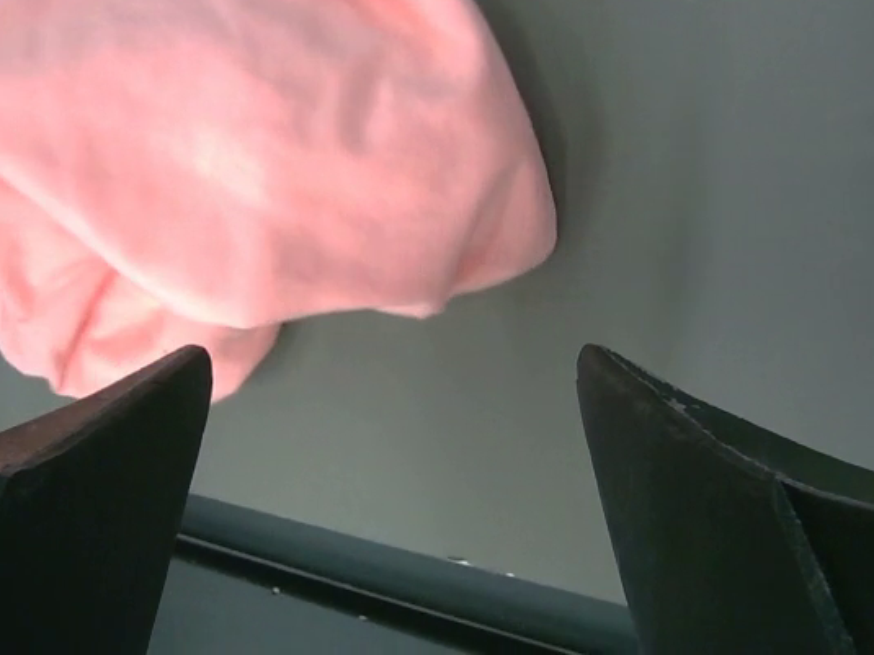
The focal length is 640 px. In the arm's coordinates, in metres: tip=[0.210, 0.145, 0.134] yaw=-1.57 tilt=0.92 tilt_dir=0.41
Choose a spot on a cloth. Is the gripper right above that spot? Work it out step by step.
Cloth: pixel (209, 108)
Spot straight below the gripper: (537, 303)
Error right in the picture: about -0.090 m
Error up in the picture: about 0.070 m
Picture right, in the arm's axes = (cos(yaw), sin(yaw)) = (cos(-1.57), sin(-1.57)) = (0.001, -1.000)
Picture up, in the arm's axes = (-sin(yaw), cos(yaw)) = (1.000, 0.001)
Move = error right * picture right + error up * picture up = -0.090 * (0.001, -1.000) + 0.070 * (1.000, 0.001) = (0.070, 0.090) m
New position = tip + move = (0.210, 0.145) + (0.070, 0.090) = (0.280, 0.235) m
Distance to move = sqrt(0.070^2 + 0.090^2) = 0.114 m
Lined up (within 0.02 m)? 0.114 >= 0.02, so no
